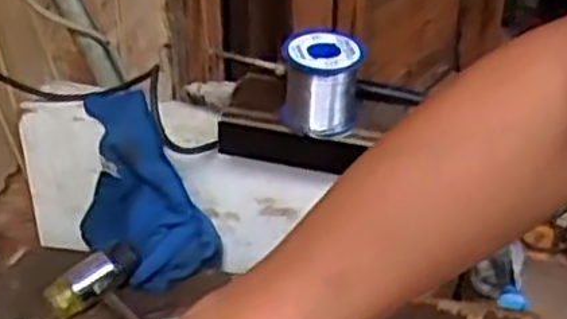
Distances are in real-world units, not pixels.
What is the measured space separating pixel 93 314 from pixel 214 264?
0.109 metres

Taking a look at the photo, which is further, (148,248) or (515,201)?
(148,248)

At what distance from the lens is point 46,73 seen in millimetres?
847

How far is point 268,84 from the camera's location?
2.302 feet

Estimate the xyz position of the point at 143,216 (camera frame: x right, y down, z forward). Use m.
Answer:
(-0.119, 0.048, 0.731)

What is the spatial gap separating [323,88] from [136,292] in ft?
0.811

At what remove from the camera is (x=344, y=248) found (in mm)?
352

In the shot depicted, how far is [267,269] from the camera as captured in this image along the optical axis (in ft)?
1.196

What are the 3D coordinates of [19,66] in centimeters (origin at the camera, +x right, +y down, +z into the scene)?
(-25.5, -9.1, 82.6)

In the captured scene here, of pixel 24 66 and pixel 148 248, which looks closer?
pixel 148 248

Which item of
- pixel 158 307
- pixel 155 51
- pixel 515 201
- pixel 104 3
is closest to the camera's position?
pixel 515 201

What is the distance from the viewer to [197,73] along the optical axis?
3.173ft

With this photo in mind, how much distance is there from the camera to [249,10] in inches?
38.97

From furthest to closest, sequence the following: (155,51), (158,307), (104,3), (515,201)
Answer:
(155,51), (104,3), (158,307), (515,201)

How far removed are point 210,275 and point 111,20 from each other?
280mm

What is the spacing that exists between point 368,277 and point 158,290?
16.18 inches

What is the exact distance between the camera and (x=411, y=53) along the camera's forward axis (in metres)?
1.159

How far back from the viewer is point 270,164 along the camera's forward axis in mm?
697

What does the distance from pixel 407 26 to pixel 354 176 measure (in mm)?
773

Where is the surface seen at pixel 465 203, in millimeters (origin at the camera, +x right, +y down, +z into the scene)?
(82, 20, 373)

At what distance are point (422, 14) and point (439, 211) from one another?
0.808 m

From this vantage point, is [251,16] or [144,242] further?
[251,16]

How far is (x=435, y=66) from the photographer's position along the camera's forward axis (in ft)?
4.041
